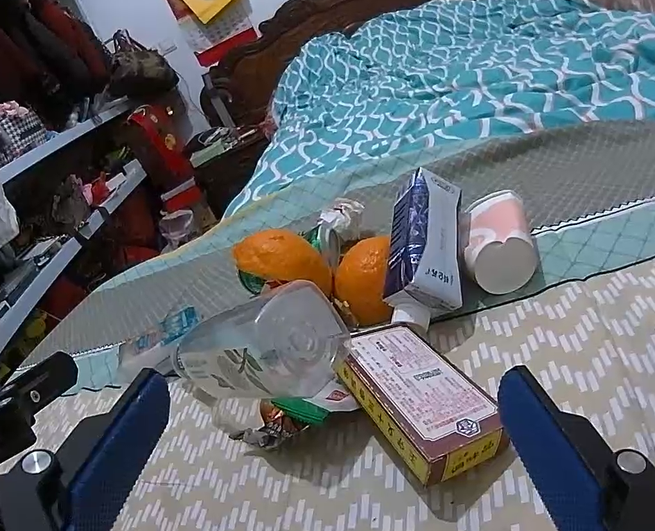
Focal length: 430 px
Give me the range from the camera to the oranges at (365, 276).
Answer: 36 cm
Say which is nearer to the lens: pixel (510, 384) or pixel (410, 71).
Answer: Pixel (510, 384)
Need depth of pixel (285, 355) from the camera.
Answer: 24 cm
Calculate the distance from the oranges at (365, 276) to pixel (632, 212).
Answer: 27 cm
